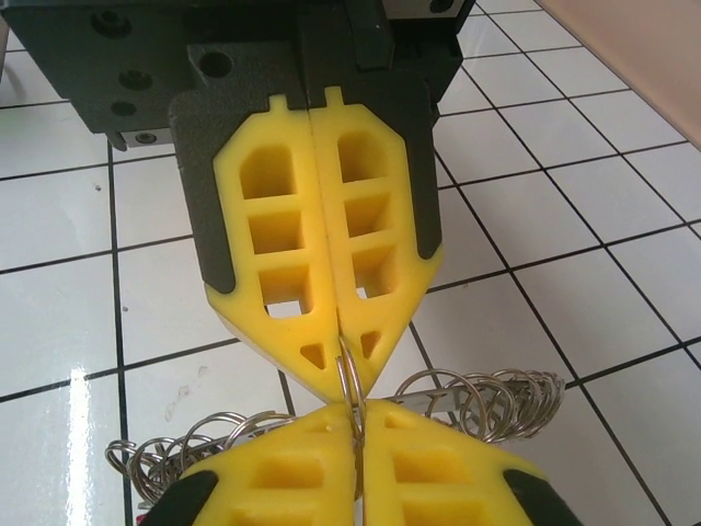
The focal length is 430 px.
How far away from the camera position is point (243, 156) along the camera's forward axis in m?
0.085

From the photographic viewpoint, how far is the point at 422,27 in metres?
0.115

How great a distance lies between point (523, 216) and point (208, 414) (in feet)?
1.015

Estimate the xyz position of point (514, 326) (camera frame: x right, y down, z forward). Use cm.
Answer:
(12.5, 4.4, 32.9)

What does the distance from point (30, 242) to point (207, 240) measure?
12.93 inches

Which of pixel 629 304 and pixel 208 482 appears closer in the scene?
pixel 208 482

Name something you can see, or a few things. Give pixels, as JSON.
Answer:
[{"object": "keyring", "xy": [351, 378]}]

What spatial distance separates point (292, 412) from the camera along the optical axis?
277 millimetres

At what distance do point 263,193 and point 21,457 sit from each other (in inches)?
10.30

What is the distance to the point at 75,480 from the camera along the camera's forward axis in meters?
0.244

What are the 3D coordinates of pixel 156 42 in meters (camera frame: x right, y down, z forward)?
(-0.040, -0.047, 0.089)

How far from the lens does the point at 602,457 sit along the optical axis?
0.916ft

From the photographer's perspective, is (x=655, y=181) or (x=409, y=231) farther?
(x=655, y=181)

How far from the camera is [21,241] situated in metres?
0.329

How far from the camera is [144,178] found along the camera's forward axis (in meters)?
0.377

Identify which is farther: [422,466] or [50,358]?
[50,358]

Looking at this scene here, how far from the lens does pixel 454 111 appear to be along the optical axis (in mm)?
474

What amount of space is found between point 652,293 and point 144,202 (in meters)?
0.433
